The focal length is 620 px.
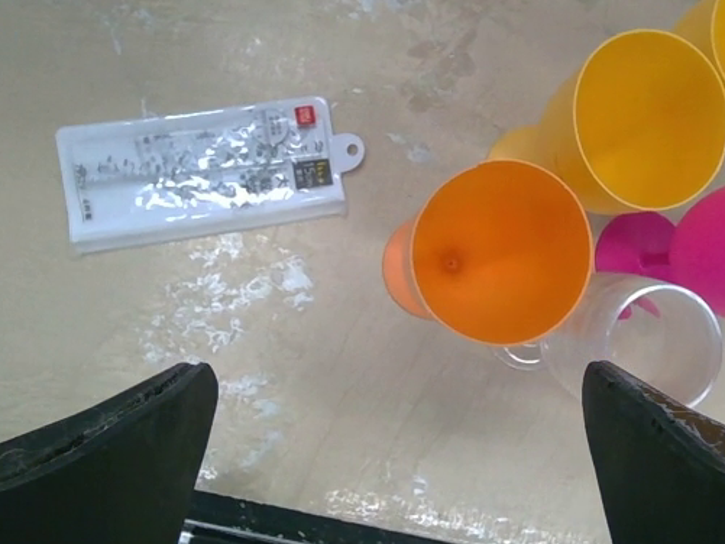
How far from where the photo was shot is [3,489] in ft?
0.26

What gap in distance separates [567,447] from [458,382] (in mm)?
95

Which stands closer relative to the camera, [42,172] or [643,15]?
[42,172]

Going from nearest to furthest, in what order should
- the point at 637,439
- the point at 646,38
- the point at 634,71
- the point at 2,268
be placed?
the point at 637,439
the point at 646,38
the point at 634,71
the point at 2,268

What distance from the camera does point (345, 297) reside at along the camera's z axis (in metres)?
0.43

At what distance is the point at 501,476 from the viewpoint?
43.3cm

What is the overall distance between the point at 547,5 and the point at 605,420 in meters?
0.40

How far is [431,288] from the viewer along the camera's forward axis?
36.0 centimetres

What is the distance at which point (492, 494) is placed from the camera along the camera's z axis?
1.419 ft

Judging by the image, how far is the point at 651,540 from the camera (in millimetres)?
100

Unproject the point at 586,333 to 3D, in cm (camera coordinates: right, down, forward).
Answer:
(10.1, 2.8, 27.0)

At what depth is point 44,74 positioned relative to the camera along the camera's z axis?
1.376ft

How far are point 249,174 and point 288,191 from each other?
0.03 metres

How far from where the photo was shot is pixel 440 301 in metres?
0.34

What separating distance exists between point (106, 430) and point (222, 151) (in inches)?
13.39

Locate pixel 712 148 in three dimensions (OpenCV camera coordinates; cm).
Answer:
(17.0, -6.0, 28.3)

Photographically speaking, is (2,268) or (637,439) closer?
(637,439)

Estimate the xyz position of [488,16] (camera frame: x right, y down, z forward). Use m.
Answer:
(0.091, -0.185, 0.441)

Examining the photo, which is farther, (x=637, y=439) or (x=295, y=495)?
(x=295, y=495)

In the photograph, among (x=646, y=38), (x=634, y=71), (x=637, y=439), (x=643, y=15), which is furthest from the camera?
(x=643, y=15)

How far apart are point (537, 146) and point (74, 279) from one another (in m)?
0.30

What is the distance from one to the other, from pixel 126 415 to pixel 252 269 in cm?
31.9

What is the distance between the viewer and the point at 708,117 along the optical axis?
11.32 inches
